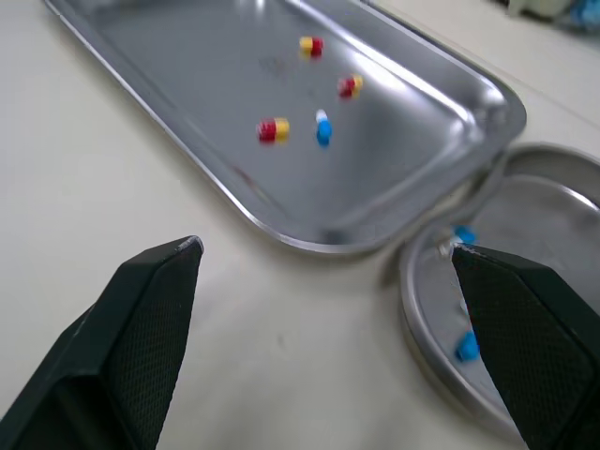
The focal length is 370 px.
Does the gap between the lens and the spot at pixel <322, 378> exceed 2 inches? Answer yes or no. Yes.
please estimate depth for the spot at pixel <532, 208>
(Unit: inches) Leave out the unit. 8.3
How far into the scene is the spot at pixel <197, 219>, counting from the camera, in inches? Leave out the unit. 6.8
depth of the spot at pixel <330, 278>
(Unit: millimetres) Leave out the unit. 163
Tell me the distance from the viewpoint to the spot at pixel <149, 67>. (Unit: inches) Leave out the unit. 9.2
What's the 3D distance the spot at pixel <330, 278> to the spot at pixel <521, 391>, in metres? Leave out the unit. 0.097
